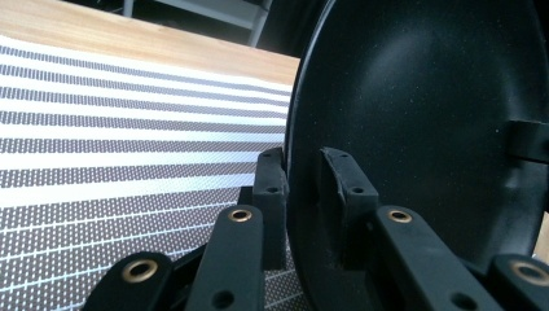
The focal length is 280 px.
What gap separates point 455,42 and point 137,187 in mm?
202

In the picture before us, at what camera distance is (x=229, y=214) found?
69mm

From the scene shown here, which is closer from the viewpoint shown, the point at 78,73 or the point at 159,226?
the point at 159,226

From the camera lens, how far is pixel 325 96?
11.4cm

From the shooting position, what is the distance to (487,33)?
169 mm

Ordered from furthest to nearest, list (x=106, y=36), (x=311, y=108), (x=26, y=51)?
1. (x=106, y=36)
2. (x=26, y=51)
3. (x=311, y=108)

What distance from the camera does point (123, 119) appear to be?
7.41 inches

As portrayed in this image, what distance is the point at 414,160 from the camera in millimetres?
161

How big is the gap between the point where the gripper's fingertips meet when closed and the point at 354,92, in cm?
4.8

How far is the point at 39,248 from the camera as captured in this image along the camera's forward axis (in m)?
0.116

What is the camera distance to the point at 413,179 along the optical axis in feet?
0.528

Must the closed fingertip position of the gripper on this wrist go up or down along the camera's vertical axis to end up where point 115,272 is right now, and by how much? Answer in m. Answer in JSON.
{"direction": "down", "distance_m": 0.016}

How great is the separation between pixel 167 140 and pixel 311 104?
0.121m

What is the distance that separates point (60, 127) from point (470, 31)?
24.9 cm

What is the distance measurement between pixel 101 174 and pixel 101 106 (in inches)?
2.41

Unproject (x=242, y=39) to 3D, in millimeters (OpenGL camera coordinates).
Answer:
(-236, 865, -2078)

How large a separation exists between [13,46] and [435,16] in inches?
10.75

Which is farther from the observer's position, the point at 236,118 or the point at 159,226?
the point at 236,118

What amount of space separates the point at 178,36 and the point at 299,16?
2.067m

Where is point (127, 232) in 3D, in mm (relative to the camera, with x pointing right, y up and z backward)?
(-71, -37, -135)

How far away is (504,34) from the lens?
171 mm

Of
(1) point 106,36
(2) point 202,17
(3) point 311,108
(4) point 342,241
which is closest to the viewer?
(4) point 342,241

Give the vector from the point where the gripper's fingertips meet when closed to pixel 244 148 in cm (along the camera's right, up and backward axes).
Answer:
(-3.5, 1.3, -10.8)

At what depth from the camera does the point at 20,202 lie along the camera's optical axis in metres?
0.125

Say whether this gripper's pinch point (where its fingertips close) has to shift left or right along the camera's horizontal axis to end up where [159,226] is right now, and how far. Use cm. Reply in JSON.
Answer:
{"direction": "left", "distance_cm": 7.0}

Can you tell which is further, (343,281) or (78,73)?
(78,73)

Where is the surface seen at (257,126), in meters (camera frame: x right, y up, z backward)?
(-0.016, 0.026, -0.251)
